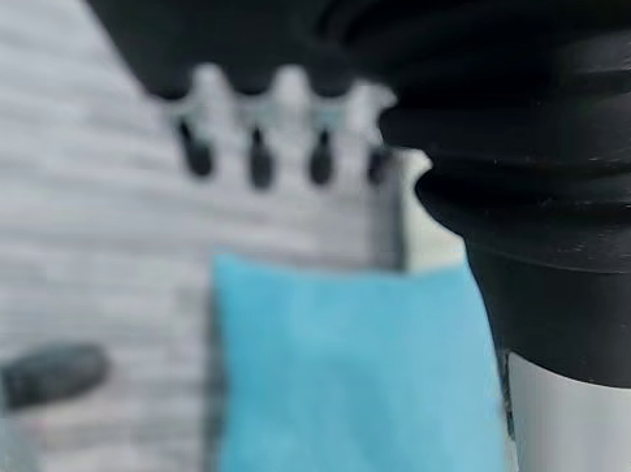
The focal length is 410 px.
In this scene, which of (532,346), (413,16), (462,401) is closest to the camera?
(413,16)

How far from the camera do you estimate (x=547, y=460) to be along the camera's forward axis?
0.323 ft

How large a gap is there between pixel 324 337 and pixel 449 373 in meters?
0.15

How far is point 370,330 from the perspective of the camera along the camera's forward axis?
0.48 metres

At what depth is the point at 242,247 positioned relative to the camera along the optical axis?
24.19 inches

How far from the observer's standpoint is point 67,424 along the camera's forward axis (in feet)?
1.57

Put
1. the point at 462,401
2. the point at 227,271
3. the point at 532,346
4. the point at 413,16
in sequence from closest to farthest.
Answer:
the point at 413,16 → the point at 532,346 → the point at 462,401 → the point at 227,271

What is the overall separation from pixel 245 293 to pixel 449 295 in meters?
0.26

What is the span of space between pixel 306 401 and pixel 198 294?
0.684 feet

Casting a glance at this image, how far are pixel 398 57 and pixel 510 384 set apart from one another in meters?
0.08

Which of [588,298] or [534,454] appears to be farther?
[534,454]

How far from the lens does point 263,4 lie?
7.9 centimetres

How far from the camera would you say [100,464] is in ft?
1.60

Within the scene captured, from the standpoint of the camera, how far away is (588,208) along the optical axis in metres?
0.07

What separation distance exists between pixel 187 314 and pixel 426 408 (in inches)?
13.01

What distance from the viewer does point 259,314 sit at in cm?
54.2

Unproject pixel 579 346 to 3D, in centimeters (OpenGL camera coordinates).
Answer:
(5.4, -2.3, -8.3)

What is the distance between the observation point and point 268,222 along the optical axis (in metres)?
0.64

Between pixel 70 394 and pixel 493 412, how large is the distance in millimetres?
497

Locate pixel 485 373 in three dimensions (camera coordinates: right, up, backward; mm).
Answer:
(187, -152, -447)

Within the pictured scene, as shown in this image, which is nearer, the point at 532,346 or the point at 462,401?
the point at 532,346

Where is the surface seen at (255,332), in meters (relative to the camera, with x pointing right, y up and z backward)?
(-0.081, -0.130, -0.541)
